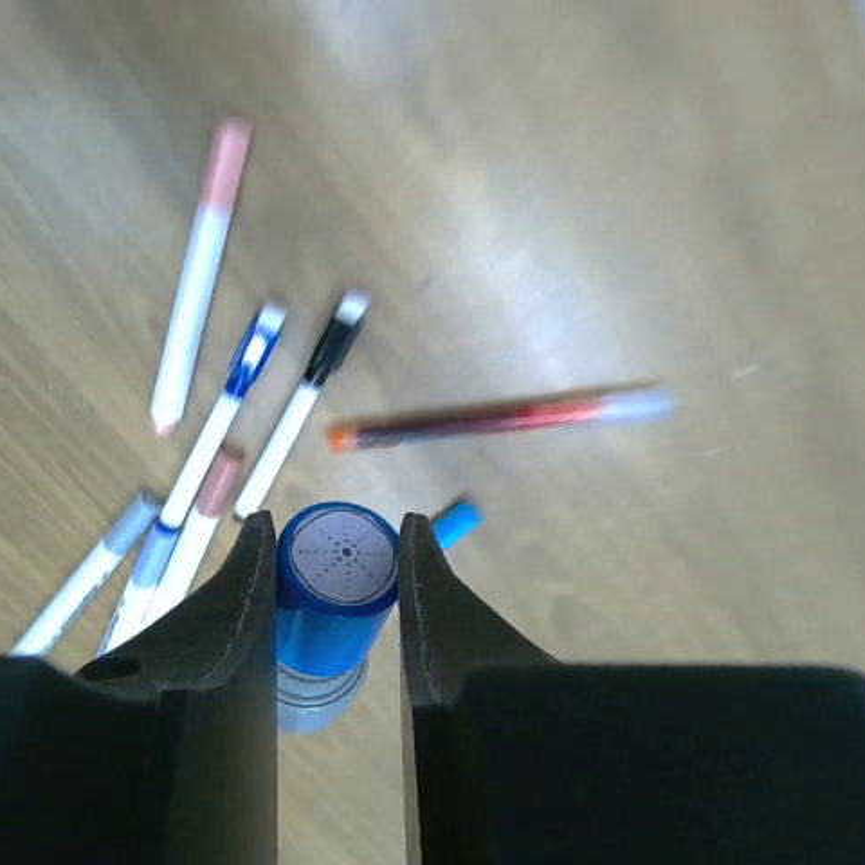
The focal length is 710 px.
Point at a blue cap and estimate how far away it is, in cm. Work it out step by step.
Pixel: (337, 554)
Edge pixels: (337, 501), (337, 674)
Size in the image = 674 − 501 = 173 px
True size ≈ 3.4 cm
Depth = focal length × true size ÷ size in the image = 710 × 3.4 ÷ 173 = 14.0 cm
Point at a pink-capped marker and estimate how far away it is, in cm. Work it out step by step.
Pixel: (233, 134)
Edge pixels: (159, 435), (236, 118)
Size in the image = √((236 − 159)² + (435 − 118)²) = 326 px
True size ≈ 12.5 cm
Depth = focal length × true size ÷ size in the image = 710 × 12.5 ÷ 326 = 27.2 cm
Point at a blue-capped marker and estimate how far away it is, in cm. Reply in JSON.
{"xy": [265, 328], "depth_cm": 27.2}
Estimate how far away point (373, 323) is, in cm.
28.4
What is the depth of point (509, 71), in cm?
25.0
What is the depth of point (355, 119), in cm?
25.5
